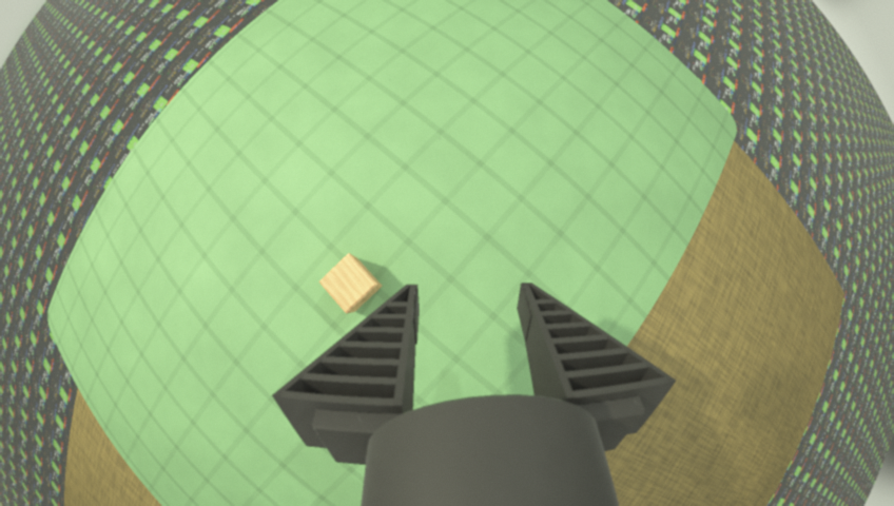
Q: How far is the cube at x=350, y=284 in front of your fingers, counting only the direction they point (metres)?
A: 0.03 m
Q: Say whether the arm needs to shift left or right to align with the cube at x=350, y=284.
A: left
Q: How far ahead along the tool axis is the spot at pixel x=517, y=139 from the TCP (metres)?
A: 0.11 m
Q: What's the approach distance from the fingertips to the spot at pixel x=302, y=143 (metres)?
A: 0.10 m
Q: Is the gripper currently to the right of the spot at pixel x=235, y=150, so that it must move left?
A: yes
Q: Would the gripper still be short of the spot at pixel x=235, y=150 after advancing 0.2 m in the direction it points?
A: no
Q: Which way is the spot at pixel x=302, y=143 from the gripper, left or right?
A: left
Q: Sideways adjustment for the spot at pixel x=517, y=139 (metres)?
A: right 0.04 m
